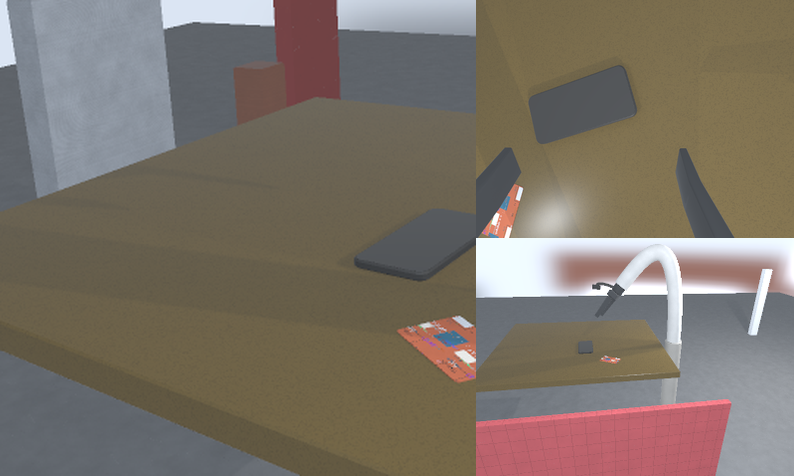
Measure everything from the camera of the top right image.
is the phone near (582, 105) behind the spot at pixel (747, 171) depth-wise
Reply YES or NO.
YES.
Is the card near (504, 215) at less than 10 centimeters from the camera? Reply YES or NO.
NO.
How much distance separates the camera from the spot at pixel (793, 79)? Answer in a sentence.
The spot at pixel (793, 79) sits about 24.3 centimeters away.
